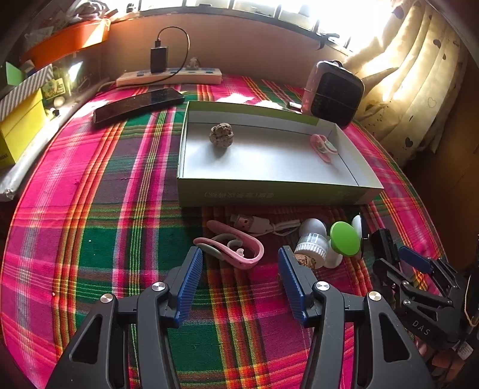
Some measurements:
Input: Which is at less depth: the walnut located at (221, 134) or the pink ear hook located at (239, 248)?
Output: The pink ear hook, I think.
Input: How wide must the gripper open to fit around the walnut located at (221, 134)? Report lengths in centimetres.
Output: Probably around 2.6 cm.
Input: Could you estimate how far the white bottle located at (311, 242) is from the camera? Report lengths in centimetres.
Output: Looks like 13.0 cm.
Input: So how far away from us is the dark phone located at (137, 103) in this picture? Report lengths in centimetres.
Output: 23.7 cm.
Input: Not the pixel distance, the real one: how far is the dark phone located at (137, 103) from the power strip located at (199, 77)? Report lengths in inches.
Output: Roughly 7.0 in.
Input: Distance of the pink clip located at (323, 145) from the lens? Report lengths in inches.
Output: Estimated at 9.2 in.
